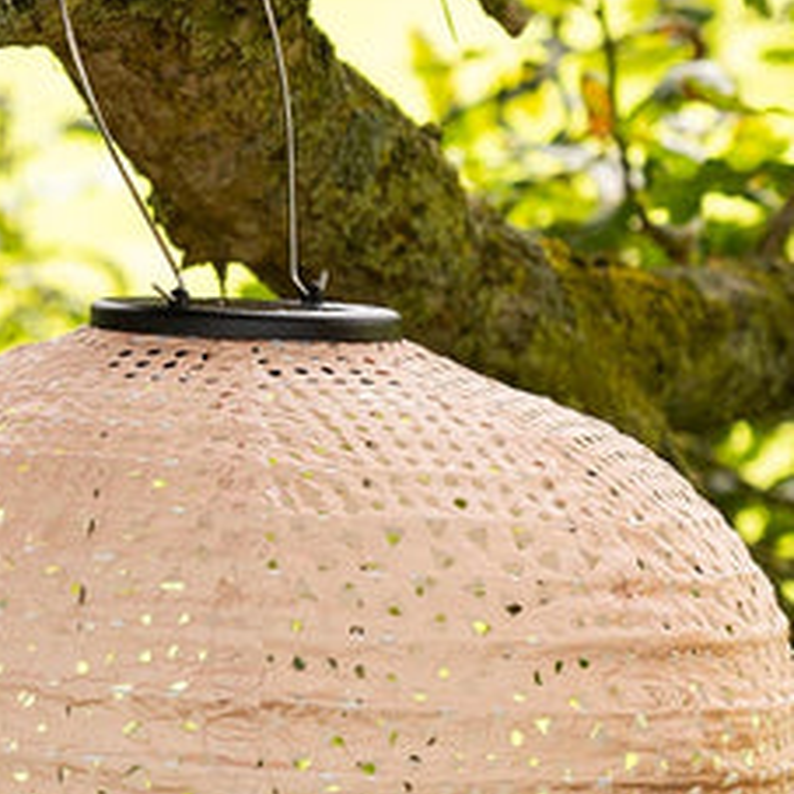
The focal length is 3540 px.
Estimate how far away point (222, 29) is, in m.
1.101
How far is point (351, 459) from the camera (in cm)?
93.5
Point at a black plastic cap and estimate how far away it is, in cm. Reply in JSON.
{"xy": [250, 320], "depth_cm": 98.4}
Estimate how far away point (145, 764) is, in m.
0.886
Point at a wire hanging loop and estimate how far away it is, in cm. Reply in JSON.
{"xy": [278, 61], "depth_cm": 110.0}
